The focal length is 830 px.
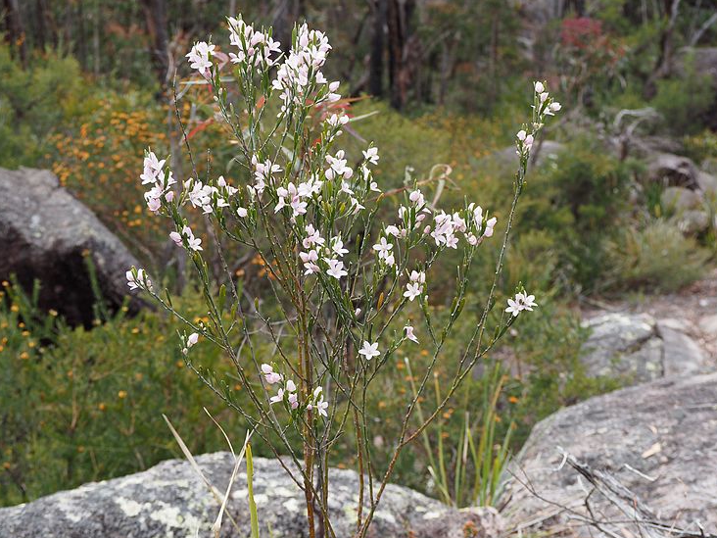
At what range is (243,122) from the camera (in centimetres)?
479

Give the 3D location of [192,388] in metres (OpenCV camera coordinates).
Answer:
(-0.70, 0.50, 3.50)

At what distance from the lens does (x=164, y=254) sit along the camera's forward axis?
249 inches

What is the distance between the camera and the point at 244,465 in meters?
2.65

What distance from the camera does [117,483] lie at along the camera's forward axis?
2.41 m

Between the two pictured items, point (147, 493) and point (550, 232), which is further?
point (550, 232)

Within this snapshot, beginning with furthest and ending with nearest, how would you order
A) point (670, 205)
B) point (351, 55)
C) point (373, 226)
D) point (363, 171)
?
point (351, 55) → point (670, 205) → point (373, 226) → point (363, 171)

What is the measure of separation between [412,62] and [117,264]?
9.85 metres

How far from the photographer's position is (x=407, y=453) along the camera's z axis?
3.60 metres

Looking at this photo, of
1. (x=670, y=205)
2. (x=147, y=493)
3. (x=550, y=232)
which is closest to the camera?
(x=147, y=493)

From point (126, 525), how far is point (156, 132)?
6064 millimetres

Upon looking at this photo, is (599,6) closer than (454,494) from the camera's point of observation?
No

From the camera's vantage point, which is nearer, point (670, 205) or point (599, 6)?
point (670, 205)

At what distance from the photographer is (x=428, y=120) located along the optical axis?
13.5 m

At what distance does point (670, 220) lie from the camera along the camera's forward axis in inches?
347

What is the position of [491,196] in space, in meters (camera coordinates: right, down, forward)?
(1.18, -0.64, 7.42)

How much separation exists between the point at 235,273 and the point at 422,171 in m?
1.97

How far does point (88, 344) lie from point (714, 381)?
2.80m

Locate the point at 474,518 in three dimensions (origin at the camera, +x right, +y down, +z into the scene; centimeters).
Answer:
(36, 77, 258)

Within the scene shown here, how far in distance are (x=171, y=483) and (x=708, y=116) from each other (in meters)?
15.6

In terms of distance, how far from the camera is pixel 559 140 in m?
10.6

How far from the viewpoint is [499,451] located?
3.49 metres

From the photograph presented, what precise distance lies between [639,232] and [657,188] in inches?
64.9
